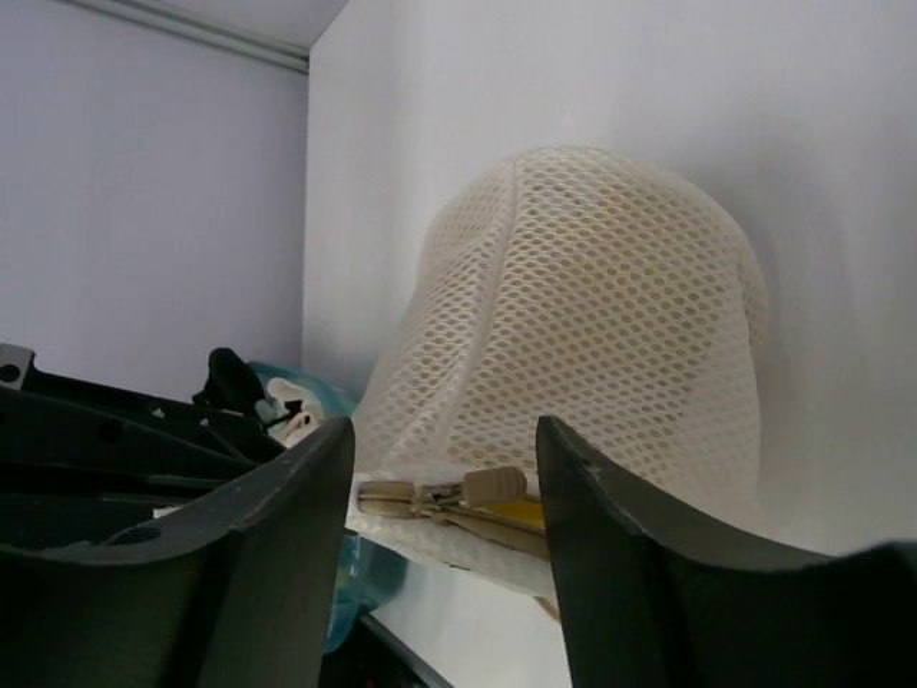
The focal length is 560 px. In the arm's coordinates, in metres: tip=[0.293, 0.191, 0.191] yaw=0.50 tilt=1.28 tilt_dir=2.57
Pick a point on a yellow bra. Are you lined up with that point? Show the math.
Yellow bra: pixel (525, 512)
Going straight down, the gripper lands at: (651, 424)
Error right in the image: about 0.003 m
Error up in the image: about -0.024 m
Image right, in the arm's axes = (cos(yaw), sin(yaw)) = (cos(0.50), sin(0.50)) = (0.878, 0.479)
Image up, in the arm's axes = (-sin(yaw), cos(yaw)) = (-0.479, 0.878)
Move = error right * image right + error up * image up = 0.003 * (0.878, 0.479) + (-0.024) * (-0.479, 0.878) = (0.014, -0.020) m
New position = tip + move = (0.293, 0.191) + (0.014, -0.020) = (0.307, 0.171) m
Length of the move = sqrt(0.014^2 + (-0.020)^2) = 0.024 m
Lined up (within 0.02 m)? 0.024 >= 0.02, so no
